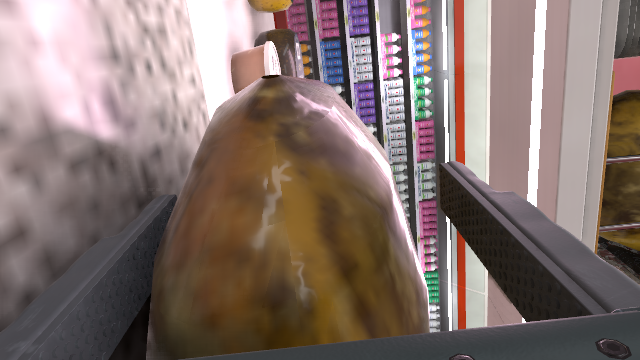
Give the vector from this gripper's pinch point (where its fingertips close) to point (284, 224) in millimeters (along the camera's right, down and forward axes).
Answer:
(-5, 3, -85)

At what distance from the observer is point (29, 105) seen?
140 millimetres

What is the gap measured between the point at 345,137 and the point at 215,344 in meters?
0.086

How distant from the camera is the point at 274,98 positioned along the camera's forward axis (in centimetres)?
15.6

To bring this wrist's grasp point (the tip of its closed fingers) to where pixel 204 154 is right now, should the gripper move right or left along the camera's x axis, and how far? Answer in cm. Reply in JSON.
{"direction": "left", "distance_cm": 3.3}

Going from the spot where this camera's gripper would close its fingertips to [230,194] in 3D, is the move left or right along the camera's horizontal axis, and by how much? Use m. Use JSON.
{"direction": "left", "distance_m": 0.021}

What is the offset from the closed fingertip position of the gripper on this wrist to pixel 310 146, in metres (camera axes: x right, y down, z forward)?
(0.002, -0.022, -0.068)

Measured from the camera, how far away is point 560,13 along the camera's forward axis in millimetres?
458

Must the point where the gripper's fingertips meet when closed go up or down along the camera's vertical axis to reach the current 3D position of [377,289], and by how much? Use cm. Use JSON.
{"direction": "down", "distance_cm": 2.6}

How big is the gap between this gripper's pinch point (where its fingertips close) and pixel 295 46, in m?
0.725

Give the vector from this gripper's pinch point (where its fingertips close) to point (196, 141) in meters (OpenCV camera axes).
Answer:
(-0.080, -0.037, 0.078)

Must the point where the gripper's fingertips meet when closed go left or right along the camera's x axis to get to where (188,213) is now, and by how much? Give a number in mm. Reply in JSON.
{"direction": "left", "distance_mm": 35}

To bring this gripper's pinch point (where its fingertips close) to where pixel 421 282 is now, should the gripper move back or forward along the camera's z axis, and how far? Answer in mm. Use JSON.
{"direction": "back", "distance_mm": 27}

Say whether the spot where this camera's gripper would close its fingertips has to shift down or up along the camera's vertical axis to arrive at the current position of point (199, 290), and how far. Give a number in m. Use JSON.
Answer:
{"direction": "down", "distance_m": 0.020}

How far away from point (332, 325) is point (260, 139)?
2.41 inches

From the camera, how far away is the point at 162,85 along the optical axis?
0.241 meters

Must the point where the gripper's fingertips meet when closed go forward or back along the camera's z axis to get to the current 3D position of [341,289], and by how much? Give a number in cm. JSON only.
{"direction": "back", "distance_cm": 8.3}

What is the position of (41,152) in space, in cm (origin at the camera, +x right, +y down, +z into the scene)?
(-9.6, -0.9, 14.3)

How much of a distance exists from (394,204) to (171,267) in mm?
92

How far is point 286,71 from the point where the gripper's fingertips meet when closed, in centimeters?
68.4
